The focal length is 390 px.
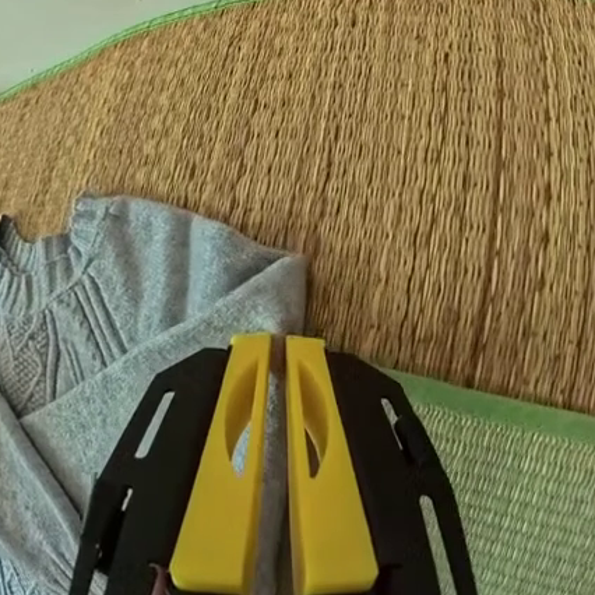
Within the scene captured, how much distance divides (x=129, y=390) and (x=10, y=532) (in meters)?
0.21

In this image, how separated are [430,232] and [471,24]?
160 millimetres

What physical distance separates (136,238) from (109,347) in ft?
0.27

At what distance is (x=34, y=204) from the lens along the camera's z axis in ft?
1.21

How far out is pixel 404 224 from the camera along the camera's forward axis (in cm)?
21.7

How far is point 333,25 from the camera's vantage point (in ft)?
0.84

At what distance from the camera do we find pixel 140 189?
11.80 inches

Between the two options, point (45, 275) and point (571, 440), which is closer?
point (571, 440)

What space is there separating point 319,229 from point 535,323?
0.433 feet

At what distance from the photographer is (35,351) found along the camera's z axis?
0.995 feet

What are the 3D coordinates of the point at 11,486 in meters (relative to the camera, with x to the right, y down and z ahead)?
(-0.266, 0.168, 0.277)

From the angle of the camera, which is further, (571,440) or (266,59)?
(266,59)

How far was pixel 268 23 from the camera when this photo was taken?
28.2cm

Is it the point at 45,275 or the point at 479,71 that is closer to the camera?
the point at 479,71

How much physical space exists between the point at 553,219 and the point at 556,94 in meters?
0.09

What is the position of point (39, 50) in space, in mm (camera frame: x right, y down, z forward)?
(-313, -321, 380)

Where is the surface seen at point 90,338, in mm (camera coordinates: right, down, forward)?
(-159, 29, 275)

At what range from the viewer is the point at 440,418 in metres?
0.19

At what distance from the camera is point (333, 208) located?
0.23m

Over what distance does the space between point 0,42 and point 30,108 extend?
10.1 centimetres

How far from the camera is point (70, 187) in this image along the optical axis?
0.34 meters
